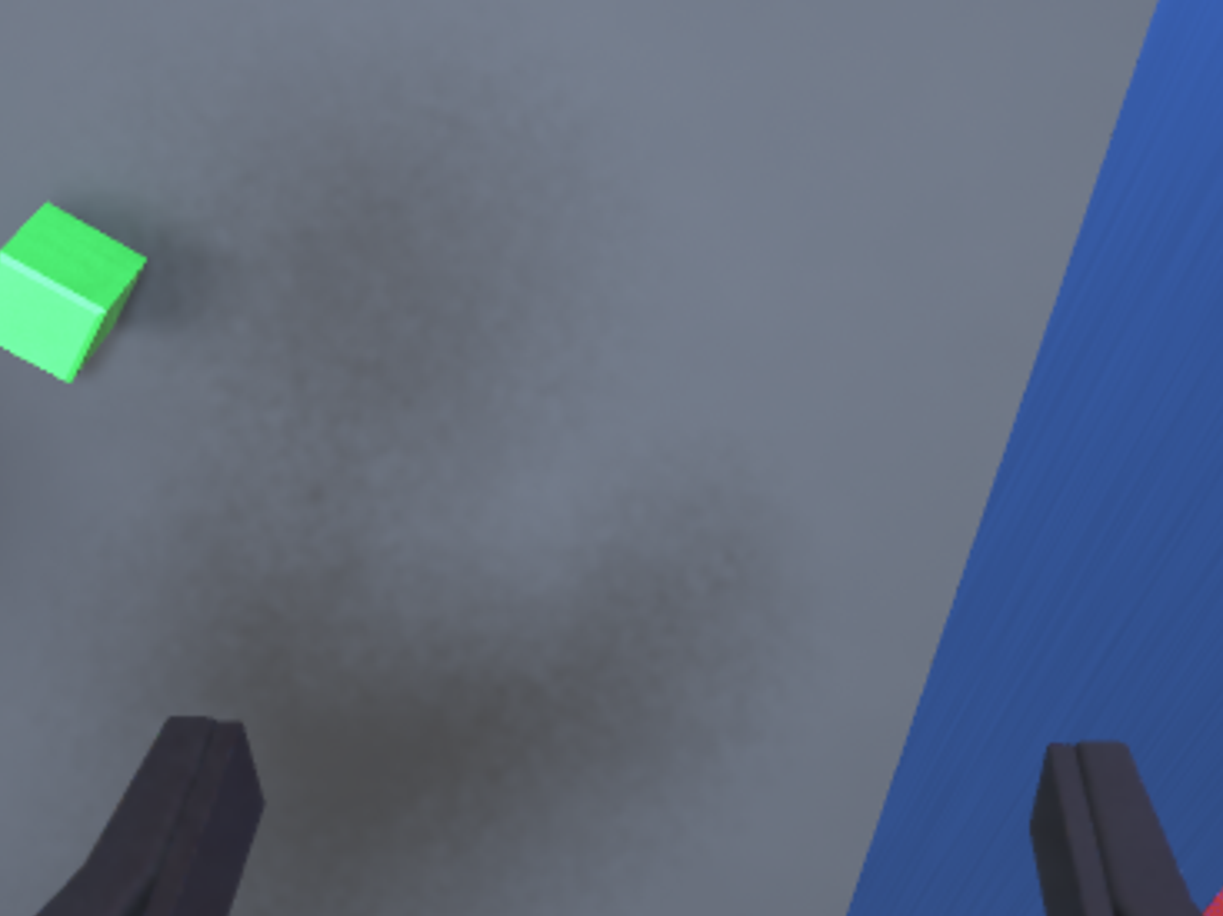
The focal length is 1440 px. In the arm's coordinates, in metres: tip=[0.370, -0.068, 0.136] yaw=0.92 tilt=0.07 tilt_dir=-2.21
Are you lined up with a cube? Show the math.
Cube: at (54, 291)
Spot straight below the gripper: (748, 91)
Offset right in the picture ≈ -0.129 m
Offset up in the picture ≈ -0.037 m
Picture right, in the arm's axes = (cos(yaw), sin(yaw)) = (cos(0.92), sin(0.92)) = (0.606, 0.796)
Picture up, in the arm's axes = (-sin(yaw), cos(yaw)) = (-0.796, 0.606)
Move = offset right × picture right + offset up × picture up = -0.129 × (0.606, 0.796) + (-0.037) × (-0.796, 0.606) = (-0.049, -0.125) m
Target = tip + move = (0.370, -0.068) + (-0.049, -0.125) = (0.321, -0.193) m
Distance to move = √((-0.049)² + (-0.125)²) = 0.134 m
Lined up (within 0.02 m)? 0.134 ≥ 0.02, so no
